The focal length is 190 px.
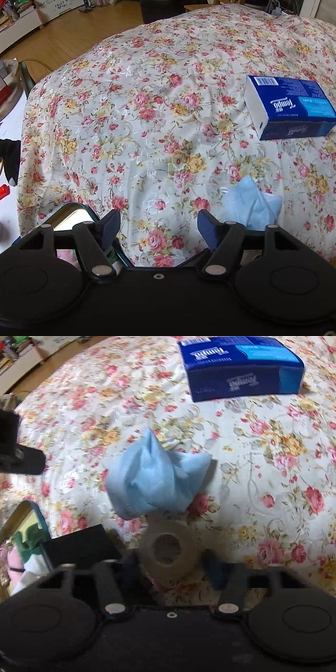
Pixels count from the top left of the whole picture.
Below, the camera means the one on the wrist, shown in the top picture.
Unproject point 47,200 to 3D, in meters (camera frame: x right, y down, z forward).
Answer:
(-0.226, 0.061, 0.309)

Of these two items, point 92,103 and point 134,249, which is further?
point 92,103

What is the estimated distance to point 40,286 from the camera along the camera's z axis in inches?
1.68

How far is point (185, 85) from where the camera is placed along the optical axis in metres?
0.314

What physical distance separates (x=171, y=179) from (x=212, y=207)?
0.066 metres

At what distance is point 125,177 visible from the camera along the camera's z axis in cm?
27.0

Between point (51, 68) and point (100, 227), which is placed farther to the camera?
point (51, 68)

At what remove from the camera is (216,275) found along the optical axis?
58 millimetres

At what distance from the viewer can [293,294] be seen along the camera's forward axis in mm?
41

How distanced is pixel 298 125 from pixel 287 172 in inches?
2.89

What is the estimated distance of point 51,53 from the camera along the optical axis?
116.0 cm

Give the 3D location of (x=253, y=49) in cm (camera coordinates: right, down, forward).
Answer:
(20.8, -28.2, 36.5)

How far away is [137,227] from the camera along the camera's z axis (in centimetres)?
24.8

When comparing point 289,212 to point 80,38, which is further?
point 80,38

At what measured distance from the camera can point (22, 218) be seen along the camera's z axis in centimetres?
27.9

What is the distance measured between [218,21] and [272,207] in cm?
52.8

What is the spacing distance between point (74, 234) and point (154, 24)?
593 millimetres

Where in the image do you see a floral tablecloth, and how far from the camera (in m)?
(132,116), 0.299 m
